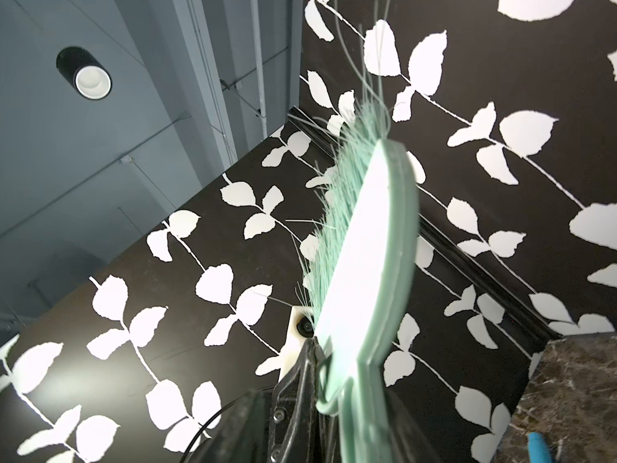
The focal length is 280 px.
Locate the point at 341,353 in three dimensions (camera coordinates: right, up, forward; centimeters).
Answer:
(1.2, -4.3, 10.1)

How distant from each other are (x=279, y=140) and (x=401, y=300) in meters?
0.84

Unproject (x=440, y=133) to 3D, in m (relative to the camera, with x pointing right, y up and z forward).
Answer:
(0.272, 0.187, 0.567)

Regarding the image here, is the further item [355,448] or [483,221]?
[483,221]

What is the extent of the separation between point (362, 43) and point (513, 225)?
473 mm

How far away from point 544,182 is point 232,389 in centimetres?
72.8

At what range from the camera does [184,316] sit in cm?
65.0

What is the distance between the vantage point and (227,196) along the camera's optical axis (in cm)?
77.5

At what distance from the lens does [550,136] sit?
1.439 ft

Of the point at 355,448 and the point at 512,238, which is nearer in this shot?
the point at 355,448

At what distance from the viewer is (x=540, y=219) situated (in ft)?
1.75

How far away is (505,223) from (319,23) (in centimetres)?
56.8

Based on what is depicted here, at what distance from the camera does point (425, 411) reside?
61.8cm

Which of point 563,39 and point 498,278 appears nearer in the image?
point 563,39

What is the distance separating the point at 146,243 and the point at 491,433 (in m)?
0.94

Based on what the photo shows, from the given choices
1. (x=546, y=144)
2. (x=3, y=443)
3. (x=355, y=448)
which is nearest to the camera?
(x=355, y=448)

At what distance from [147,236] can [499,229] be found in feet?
2.81

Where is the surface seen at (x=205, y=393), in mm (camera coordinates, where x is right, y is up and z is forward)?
(-225, -333, 594)

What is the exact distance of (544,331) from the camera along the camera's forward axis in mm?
684

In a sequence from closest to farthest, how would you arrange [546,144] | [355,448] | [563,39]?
[355,448] < [563,39] < [546,144]

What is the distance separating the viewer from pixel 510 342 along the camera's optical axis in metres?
0.69

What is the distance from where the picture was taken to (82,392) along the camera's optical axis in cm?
58.1

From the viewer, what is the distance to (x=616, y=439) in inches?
15.96
